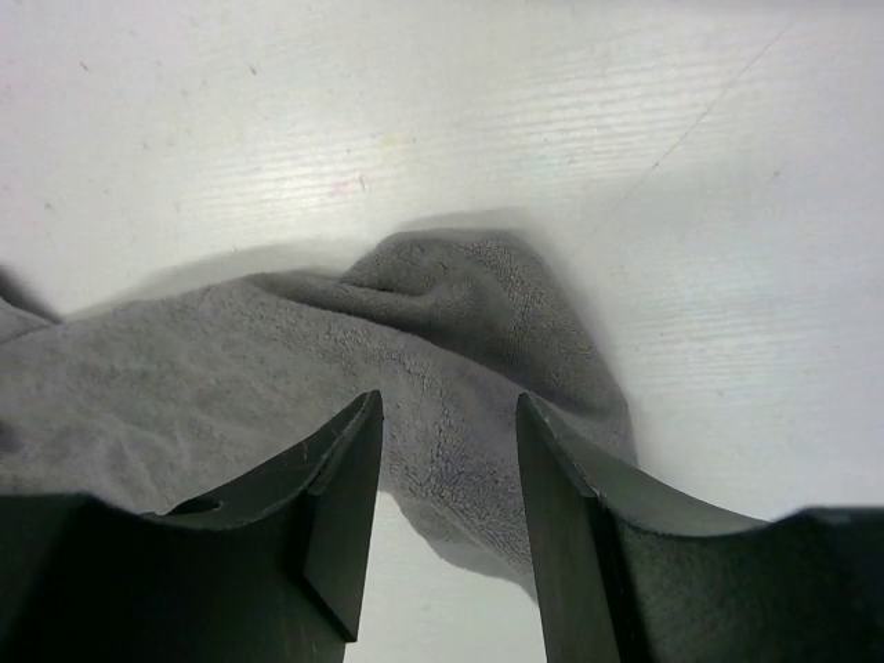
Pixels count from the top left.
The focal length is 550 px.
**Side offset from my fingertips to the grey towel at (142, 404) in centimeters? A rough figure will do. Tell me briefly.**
Probably 19 cm left.

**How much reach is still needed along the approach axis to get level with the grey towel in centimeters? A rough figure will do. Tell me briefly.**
Still 10 cm.

